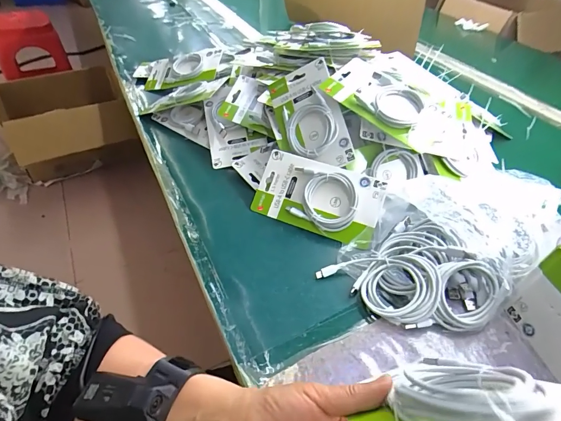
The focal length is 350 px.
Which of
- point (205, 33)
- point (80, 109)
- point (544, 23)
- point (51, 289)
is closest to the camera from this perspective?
point (51, 289)

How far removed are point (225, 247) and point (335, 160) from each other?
0.20 m

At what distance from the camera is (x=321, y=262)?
1.504ft

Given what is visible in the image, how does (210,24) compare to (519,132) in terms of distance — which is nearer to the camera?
(519,132)

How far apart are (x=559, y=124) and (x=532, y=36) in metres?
0.70

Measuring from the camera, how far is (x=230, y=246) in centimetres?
48.8

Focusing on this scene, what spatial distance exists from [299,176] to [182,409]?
33.9 centimetres

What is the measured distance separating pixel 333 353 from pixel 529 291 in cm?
23.0

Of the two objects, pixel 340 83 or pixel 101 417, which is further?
pixel 340 83

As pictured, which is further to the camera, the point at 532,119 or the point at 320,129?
the point at 532,119

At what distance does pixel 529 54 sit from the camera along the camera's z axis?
4.623ft

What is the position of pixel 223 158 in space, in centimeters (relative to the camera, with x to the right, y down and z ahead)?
(-9.8, -9.0, 60.6)

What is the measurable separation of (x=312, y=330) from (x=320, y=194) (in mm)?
196

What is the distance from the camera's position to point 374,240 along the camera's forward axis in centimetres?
47.4

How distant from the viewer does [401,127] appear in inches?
19.20

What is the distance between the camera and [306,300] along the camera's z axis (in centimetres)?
41.7

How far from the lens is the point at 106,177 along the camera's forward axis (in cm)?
172.6

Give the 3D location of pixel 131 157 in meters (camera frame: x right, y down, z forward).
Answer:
(-0.712, -0.255, 1.669)

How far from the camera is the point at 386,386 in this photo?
0.773 ft

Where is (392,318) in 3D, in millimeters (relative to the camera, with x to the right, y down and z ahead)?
(126, 121, 393)

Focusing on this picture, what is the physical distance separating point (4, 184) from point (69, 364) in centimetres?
172.5

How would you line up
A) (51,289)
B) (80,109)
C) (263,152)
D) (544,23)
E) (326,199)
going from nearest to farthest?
(51,289) < (326,199) < (263,152) < (544,23) < (80,109)

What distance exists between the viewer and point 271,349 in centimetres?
37.2
